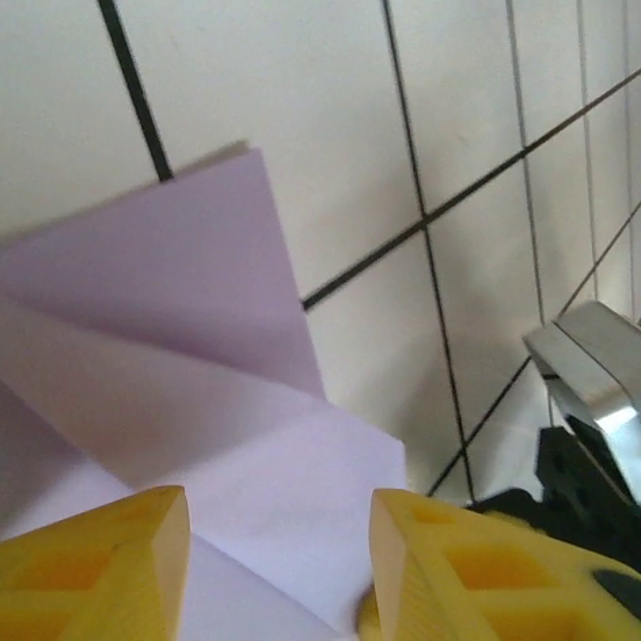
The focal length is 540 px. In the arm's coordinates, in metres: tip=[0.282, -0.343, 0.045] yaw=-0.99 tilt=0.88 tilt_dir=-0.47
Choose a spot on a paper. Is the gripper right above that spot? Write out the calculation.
Paper: pixel (140, 332)
Going straight down, the gripper lands at: (158, 465)
Offset right in the image ≈ -0.005 m
Offset up in the image ≈ 0.029 m
Image right, in the arm's axes = (cos(yaw), sin(yaw)) = (cos(-0.99), sin(-0.99)) = (0.549, -0.836)
Image up, in the arm's axes = (-sin(yaw), cos(yaw)) = (0.836, 0.549)
Move = offset right * image right + offset up * image up = -0.005 * (0.549, -0.836) + 0.029 * (0.836, 0.549) = (0.021, 0.020) m
Goal = tip + move = (0.282, -0.343) + (0.021, 0.020) = (0.303, -0.323) m
Distance to move = sqrt(0.021^2 + 0.020^2) = 0.029 m
Lined up (within 0.02 m)? 0.029 >= 0.02, so no
